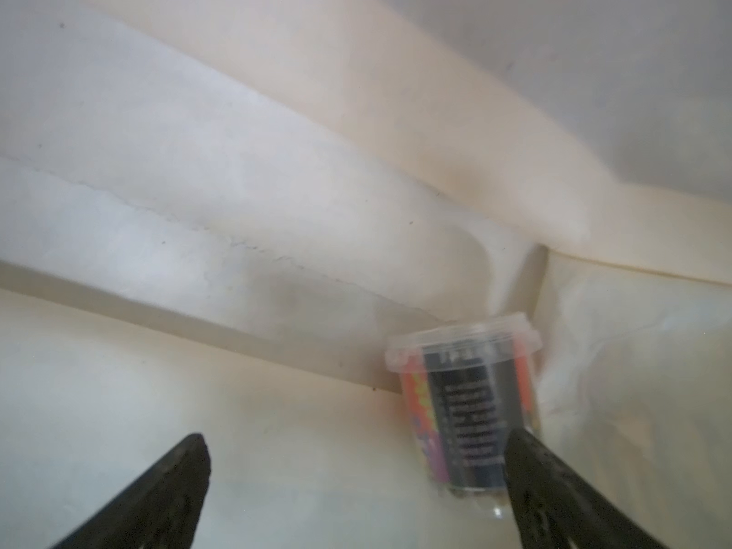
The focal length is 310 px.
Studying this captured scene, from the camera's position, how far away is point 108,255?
125mm

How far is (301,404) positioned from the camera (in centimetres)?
15.2

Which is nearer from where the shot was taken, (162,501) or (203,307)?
(162,501)

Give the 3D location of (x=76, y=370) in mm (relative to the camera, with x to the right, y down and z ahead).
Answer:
(-118, 36, 120)

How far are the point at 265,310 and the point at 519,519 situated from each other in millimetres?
121

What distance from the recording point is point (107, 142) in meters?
0.13

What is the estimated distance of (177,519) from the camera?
8.0 centimetres

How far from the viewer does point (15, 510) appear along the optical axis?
0.358 feet

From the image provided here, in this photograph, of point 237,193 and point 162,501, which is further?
point 237,193

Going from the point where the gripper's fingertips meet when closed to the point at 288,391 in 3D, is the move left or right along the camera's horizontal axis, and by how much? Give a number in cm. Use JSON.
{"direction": "left", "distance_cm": 3.6}

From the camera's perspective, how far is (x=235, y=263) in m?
0.14

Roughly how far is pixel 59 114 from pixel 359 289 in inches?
5.85

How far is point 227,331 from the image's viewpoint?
14.2cm

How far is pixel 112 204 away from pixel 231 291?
59 mm

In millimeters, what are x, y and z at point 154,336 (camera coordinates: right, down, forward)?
(-93, 26, 131)

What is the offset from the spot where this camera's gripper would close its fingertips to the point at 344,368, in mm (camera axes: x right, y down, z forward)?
(-9, -4, 66)

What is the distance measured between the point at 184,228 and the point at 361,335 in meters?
0.10

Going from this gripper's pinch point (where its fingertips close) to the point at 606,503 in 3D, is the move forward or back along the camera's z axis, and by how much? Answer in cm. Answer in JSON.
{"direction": "back", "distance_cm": 2.7}

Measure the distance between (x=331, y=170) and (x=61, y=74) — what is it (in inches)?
4.66

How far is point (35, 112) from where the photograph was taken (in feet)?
0.39

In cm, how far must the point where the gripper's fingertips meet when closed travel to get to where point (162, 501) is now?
5.2

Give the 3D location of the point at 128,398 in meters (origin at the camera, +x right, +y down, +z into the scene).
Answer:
(-0.100, 0.049, 0.126)

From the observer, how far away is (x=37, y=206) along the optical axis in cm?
11.8

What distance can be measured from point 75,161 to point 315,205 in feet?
0.33
